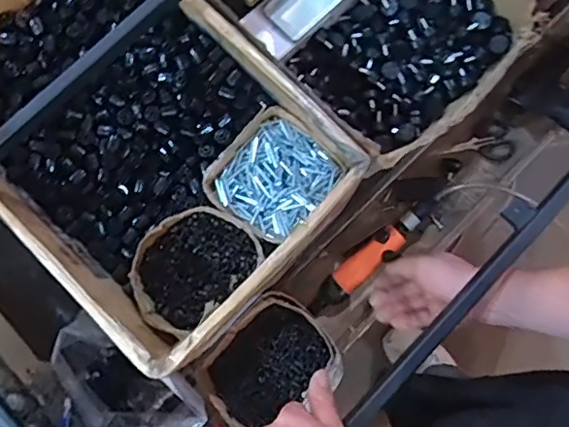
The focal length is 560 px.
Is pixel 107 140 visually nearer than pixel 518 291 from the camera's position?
No

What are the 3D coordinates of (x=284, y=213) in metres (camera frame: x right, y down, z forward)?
(0.000, -0.001, 0.736)

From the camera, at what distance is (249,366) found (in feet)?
2.512

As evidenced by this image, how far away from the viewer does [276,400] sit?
29.51 inches

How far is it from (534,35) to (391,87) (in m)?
0.205

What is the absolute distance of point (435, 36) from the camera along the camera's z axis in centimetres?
80.1

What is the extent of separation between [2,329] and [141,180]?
1.043 feet

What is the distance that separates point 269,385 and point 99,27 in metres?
0.542

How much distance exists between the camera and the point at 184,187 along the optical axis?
0.771 m

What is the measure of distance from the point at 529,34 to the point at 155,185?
528 millimetres

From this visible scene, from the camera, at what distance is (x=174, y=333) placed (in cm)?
70.7

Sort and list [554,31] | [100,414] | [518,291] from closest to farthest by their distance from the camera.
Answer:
[518,291] → [100,414] → [554,31]

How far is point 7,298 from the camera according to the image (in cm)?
85.9

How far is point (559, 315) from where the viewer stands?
0.562 metres

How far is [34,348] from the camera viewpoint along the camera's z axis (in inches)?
33.49

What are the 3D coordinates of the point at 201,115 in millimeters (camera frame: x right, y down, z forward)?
(-117, -138, 776)

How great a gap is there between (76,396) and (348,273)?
14.89 inches

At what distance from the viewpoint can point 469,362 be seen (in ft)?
4.432

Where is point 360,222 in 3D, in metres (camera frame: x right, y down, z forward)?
(0.114, 0.013, 0.835)

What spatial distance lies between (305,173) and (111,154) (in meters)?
0.270

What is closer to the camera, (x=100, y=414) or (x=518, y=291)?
(x=518, y=291)

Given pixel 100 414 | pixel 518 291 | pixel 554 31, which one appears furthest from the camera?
pixel 554 31

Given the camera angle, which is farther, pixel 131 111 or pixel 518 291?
pixel 131 111
